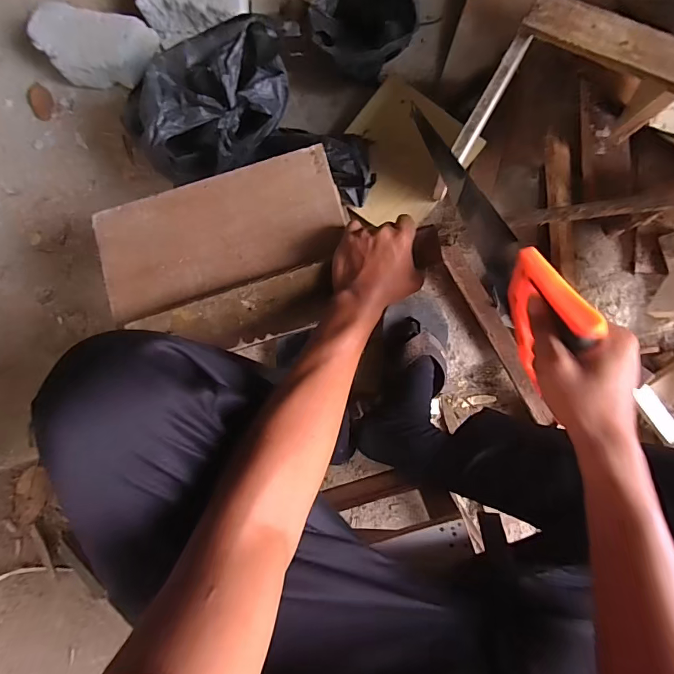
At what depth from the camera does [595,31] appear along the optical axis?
0.46 m

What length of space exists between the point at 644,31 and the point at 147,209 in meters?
0.65

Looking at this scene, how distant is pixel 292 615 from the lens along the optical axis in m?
0.34

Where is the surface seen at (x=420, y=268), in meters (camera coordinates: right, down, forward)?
(0.096, -0.082, 0.454)

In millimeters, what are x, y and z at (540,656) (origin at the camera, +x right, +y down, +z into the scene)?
(177, 276, 383)

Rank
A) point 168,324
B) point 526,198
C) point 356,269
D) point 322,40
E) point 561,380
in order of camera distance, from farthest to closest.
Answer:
point 526,198
point 322,40
point 168,324
point 356,269
point 561,380

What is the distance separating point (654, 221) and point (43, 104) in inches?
44.99

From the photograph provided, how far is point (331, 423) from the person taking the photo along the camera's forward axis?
13.66 inches

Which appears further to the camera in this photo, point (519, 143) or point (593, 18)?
point (519, 143)

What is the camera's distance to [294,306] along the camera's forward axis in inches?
18.69

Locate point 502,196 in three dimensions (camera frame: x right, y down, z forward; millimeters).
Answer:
(290, -251, 683)

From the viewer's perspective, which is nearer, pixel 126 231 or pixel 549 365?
pixel 549 365

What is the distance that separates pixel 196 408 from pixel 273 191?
0.30 m

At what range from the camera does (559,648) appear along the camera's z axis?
39.8 centimetres

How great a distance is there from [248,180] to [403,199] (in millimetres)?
281

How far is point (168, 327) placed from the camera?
0.47 m

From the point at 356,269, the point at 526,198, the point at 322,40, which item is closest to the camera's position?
the point at 356,269

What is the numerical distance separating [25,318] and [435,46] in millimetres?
913

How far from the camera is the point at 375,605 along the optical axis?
0.37m

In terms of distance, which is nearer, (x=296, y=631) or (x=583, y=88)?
(x=296, y=631)

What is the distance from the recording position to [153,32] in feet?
2.28

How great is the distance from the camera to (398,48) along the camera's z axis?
1.892 feet

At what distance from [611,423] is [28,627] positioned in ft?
3.40
